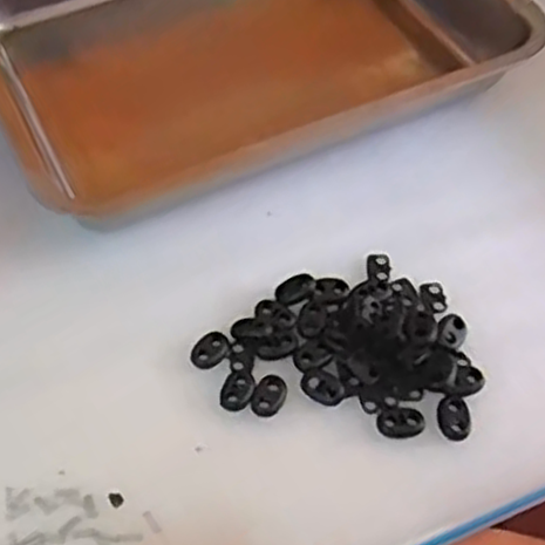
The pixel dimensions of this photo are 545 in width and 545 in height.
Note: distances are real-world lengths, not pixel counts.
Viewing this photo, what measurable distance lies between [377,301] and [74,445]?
16.9cm

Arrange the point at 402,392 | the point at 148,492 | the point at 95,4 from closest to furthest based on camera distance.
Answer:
the point at 148,492, the point at 402,392, the point at 95,4

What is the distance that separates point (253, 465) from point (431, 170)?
0.214 metres

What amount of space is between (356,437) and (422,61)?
0.275 m

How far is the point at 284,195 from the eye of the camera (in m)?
0.482

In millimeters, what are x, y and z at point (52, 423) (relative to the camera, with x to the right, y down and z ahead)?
(-107, 73, 395)

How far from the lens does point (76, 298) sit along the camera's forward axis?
1.438 feet

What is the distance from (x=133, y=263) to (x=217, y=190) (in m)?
0.069

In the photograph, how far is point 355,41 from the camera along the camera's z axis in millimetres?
576

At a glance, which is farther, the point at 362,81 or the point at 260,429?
the point at 362,81

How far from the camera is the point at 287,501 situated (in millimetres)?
380

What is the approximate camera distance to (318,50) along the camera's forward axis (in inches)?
22.60

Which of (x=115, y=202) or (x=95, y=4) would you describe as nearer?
(x=115, y=202)

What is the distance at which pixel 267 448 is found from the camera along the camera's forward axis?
1.279 ft

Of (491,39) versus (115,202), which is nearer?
(115,202)

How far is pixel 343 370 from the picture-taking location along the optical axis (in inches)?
16.21

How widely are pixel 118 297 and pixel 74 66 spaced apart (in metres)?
0.190

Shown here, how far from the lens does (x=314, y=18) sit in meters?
0.593

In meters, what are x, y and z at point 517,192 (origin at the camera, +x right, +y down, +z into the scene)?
(0.141, -0.046, 0.505)

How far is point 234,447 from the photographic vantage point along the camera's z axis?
1.278ft

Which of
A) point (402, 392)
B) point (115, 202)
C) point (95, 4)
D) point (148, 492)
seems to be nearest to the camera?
point (148, 492)

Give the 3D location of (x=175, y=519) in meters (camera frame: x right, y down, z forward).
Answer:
(-0.043, 0.110, 0.366)

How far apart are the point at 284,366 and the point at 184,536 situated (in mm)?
98
